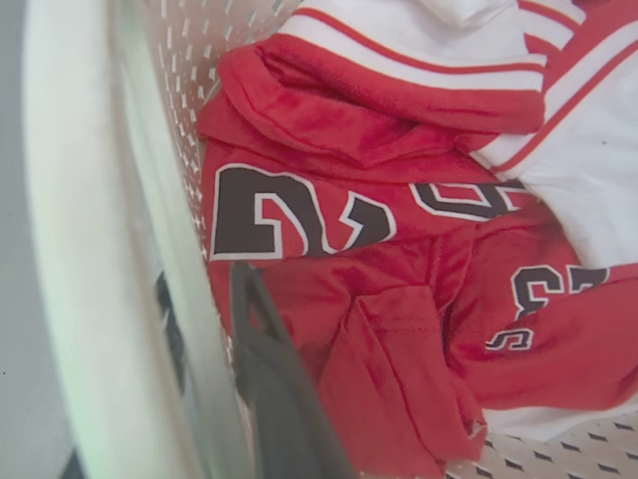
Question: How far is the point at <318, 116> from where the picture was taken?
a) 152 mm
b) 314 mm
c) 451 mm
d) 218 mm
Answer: d) 218 mm

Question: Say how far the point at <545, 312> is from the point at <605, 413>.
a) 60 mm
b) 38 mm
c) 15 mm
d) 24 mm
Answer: a) 60 mm

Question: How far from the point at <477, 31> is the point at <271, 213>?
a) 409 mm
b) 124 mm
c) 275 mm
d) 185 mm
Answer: b) 124 mm

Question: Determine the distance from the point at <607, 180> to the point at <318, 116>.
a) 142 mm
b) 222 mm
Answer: a) 142 mm

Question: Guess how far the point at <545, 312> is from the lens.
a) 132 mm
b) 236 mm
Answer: b) 236 mm

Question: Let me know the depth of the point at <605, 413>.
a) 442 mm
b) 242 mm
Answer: b) 242 mm

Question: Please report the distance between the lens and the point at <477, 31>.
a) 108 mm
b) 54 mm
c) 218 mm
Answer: c) 218 mm

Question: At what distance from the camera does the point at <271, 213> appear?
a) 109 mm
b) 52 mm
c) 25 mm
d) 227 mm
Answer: d) 227 mm

